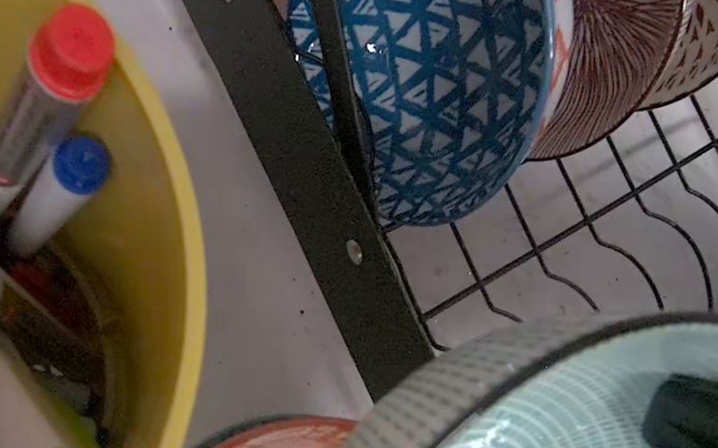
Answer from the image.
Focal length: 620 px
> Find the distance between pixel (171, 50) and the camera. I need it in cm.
26.7 centimetres, roughly.
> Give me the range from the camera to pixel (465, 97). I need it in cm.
It's roughly 23.3 centimetres from the lens.
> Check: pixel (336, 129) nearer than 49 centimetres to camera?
Yes
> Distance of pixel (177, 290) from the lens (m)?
The depth is 0.093 metres.
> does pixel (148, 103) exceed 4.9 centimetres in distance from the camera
Yes
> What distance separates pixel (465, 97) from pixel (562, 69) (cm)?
About 3.6 centimetres apart.
